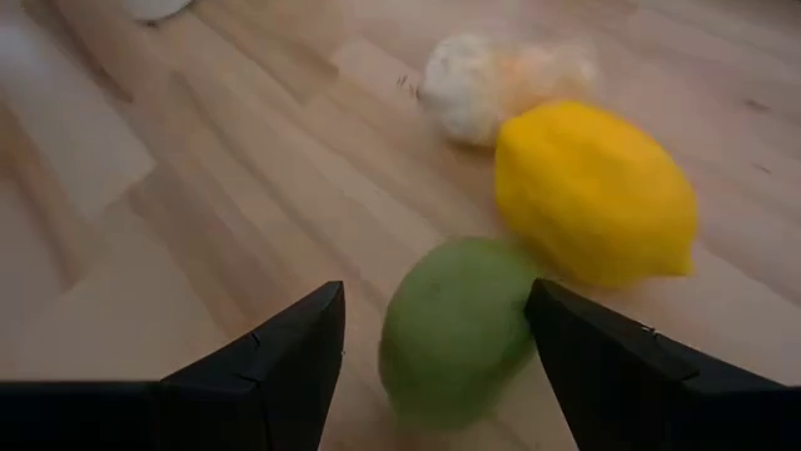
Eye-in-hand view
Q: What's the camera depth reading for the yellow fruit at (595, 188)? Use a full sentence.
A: The yellow fruit at (595, 188) lies at roughly 4.3 inches from the camera.
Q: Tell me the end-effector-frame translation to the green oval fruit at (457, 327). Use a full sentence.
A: Getting the fingertips onto the green oval fruit at (457, 327) requires moving 0.1 inches to the right, 0.3 inches down and 0.2 inches back.
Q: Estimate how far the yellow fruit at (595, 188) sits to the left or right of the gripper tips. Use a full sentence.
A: Relative to the jaws, the side-to-side position of the yellow fruit at (595, 188) is 1.6 inches to the right.
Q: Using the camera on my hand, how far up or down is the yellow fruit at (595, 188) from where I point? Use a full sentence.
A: Measured in the wrist cam image, the yellow fruit at (595, 188)'s vertical distance from the end effector's aim line is 1.1 inches up.
